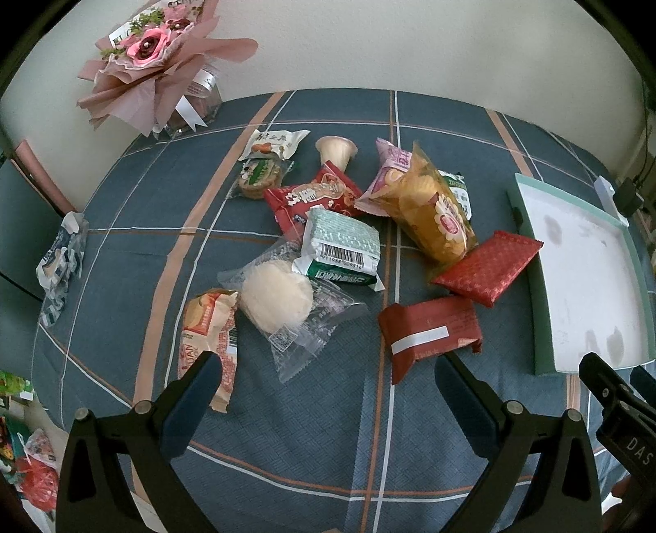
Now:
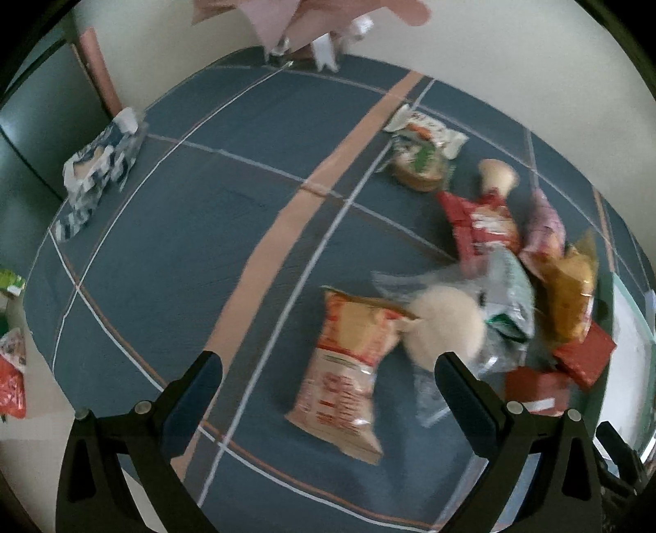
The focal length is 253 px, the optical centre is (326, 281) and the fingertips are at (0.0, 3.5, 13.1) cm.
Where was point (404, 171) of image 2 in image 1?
[244, 189]
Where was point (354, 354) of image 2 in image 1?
[190, 328]
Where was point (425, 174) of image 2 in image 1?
[258, 183]
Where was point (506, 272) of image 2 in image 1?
[313, 227]
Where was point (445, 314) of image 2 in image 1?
[251, 280]
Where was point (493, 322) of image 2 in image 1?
[315, 273]
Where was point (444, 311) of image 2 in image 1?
[251, 278]
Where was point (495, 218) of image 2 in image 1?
[313, 188]
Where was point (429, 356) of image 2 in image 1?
[260, 318]
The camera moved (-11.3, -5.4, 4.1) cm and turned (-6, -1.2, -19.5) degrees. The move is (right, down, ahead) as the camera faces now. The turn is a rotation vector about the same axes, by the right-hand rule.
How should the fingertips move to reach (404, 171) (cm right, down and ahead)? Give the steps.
Same point in image 1: (244, 189)
Lens distortion: too large to triangulate
Depth by eye ≈ 20.5 cm
Right of the camera ≈ 7.0 cm
Down from the camera ≈ -10.0 cm
Offset = (right, down, depth) - fingertips = (7.0, -10.0, 20.5) - (0.0, 3.5, 13.1) = (7.0, -13.5, 7.4) cm
Would the fingertips close on that exact spot? no
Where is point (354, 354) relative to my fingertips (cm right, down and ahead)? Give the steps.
Same point in image 1: (190, 328)
Lens distortion: too large to triangulate
Depth by eye ≈ 12.4 cm
Right of the camera = (x - centre x) × depth / focal length = (354 - 326) × 12.4 / 253 = 1.4 cm
Down from the camera = (y - centre y) × depth / focal length = (354 - 281) × 12.4 / 253 = 3.6 cm
Offset = (right, down, depth) - fingertips = (1.4, 3.6, 12.4) - (0.0, 3.5, 13.1) = (1.4, 0.1, -0.7) cm
Would the fingertips close on that exact spot? yes
